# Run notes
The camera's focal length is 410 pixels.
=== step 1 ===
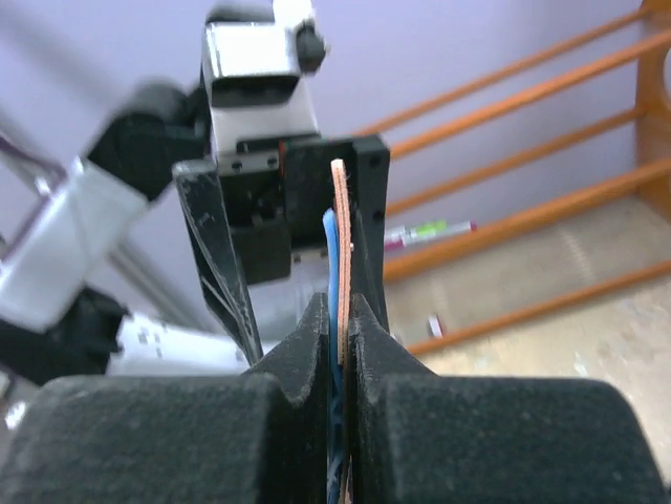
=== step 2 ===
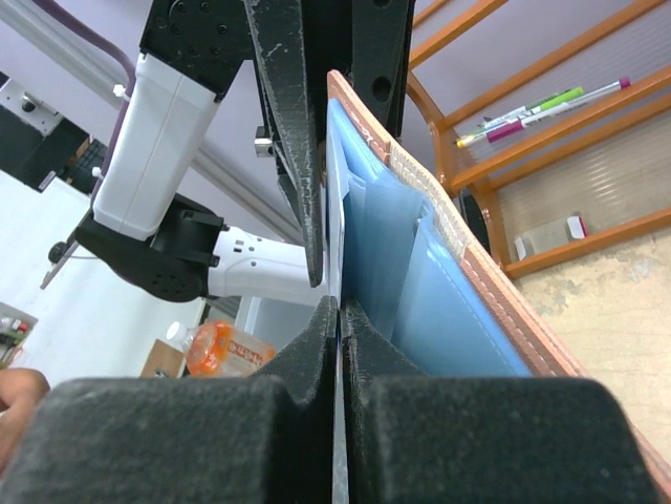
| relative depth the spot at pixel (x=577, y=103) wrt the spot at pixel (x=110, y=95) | -182 millimeters. |
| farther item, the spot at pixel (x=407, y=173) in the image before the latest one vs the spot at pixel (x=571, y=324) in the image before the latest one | The spot at pixel (x=407, y=173) in the image before the latest one. |
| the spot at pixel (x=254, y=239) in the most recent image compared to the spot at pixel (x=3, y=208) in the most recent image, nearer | The spot at pixel (x=254, y=239) in the most recent image. |
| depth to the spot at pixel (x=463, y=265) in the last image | 97 millimeters. |
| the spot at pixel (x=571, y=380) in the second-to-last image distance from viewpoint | 34 millimeters. |
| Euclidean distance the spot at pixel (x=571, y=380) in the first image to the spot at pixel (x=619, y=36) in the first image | 650 millimeters. |
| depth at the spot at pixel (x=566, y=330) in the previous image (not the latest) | 559 millimeters. |
